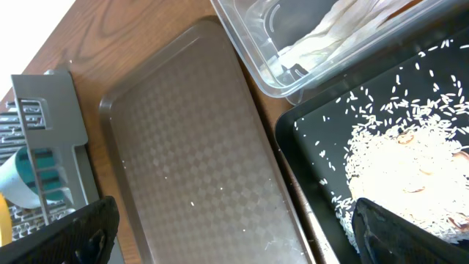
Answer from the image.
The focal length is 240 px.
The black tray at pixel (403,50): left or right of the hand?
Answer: Right
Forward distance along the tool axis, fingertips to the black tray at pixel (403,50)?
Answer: About 158 mm
